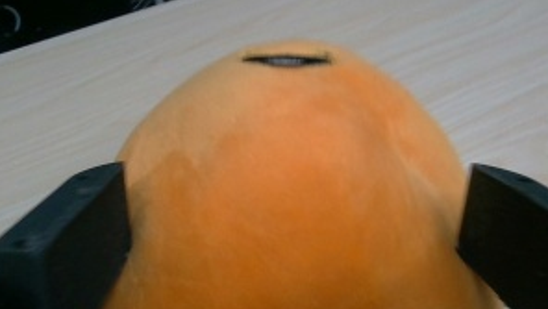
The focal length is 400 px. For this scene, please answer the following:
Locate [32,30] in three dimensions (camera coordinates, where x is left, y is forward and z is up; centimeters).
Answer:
(92.6, 149.8, 47.5)

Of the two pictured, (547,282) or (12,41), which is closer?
(547,282)

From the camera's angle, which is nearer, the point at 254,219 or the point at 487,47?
the point at 254,219

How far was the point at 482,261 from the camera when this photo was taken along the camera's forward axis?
0.298 feet

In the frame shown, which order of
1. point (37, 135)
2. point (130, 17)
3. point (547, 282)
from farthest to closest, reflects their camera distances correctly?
point (130, 17)
point (37, 135)
point (547, 282)

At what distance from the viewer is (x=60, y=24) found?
5.125 ft

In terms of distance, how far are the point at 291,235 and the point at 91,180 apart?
0.043 metres

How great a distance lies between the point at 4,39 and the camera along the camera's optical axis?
1336 mm

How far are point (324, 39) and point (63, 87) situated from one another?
0.720ft

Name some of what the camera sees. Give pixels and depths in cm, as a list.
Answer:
- toy [293,211]: 8.5 cm

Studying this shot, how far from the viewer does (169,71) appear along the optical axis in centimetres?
32.6

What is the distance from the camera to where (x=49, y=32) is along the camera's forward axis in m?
1.526

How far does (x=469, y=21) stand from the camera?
0.336m

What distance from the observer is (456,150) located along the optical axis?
0.231 metres

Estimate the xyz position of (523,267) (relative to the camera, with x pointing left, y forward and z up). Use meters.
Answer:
(-0.049, 0.080, -0.022)

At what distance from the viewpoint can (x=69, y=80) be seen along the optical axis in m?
0.331

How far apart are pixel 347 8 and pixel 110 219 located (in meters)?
0.345

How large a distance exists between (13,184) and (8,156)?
0.032 m
